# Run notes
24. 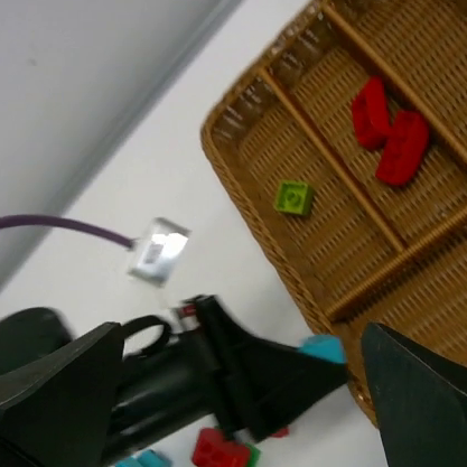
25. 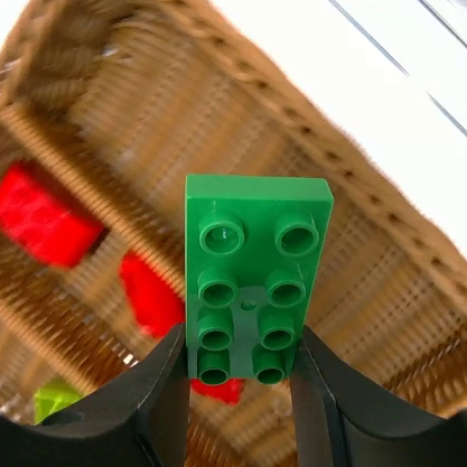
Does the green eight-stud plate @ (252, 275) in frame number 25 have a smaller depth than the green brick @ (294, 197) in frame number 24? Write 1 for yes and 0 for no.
1
